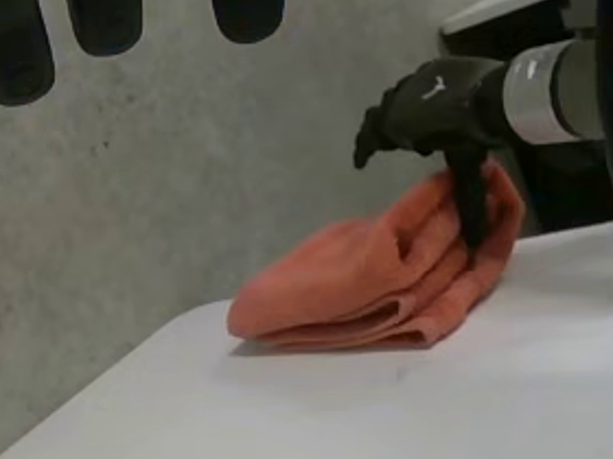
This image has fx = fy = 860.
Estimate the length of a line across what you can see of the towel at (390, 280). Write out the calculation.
Physical span ≈ 23.5 cm
Edges: (264, 342), (522, 216)
Apparent span = sqrt((522 - 264)^2 + (342 - 216)^2) = 287 px
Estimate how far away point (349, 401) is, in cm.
59.3
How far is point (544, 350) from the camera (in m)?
0.552
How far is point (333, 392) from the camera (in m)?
0.615
